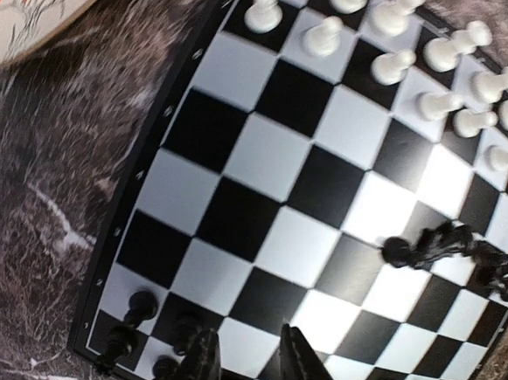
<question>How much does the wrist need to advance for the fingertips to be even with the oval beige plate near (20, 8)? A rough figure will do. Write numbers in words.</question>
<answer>Eleven centimetres</answer>
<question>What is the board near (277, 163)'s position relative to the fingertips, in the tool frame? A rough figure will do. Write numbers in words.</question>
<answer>One centimetre to the right, four centimetres up, seven centimetres forward</answer>
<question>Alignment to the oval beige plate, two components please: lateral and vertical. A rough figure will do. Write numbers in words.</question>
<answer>Fifteen centimetres to the left, fourteen centimetres up</answer>
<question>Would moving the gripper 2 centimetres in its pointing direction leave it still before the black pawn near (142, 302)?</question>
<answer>Yep</answer>
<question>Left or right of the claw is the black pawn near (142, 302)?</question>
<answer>Left</answer>
